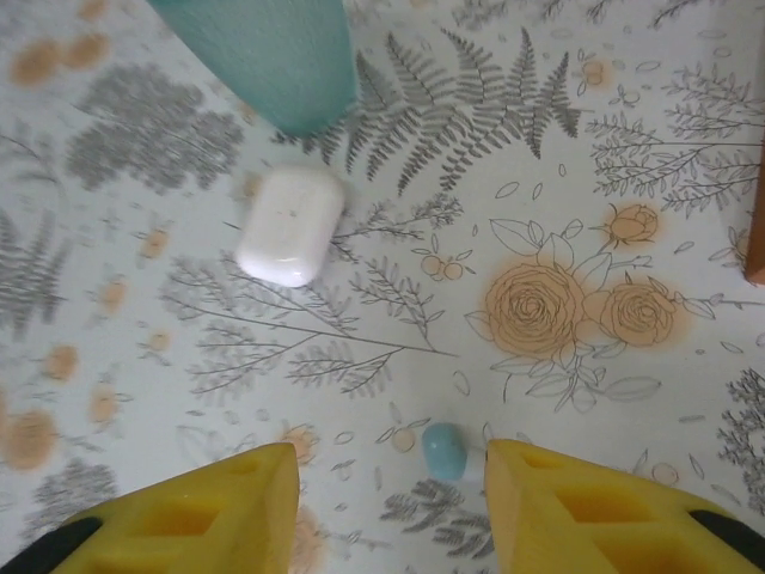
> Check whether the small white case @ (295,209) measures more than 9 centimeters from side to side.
No.
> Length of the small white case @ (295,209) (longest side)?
5.7 centimeters.
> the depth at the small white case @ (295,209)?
21.4 centimeters.
